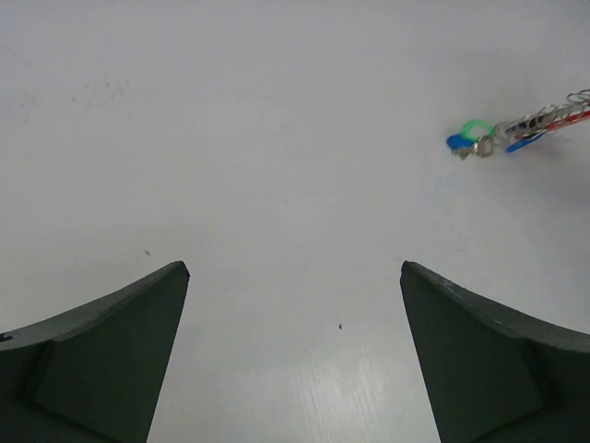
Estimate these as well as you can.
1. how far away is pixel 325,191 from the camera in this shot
0.363 m
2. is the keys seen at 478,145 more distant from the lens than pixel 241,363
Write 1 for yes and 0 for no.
1
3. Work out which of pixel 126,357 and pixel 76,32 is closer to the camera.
pixel 126,357
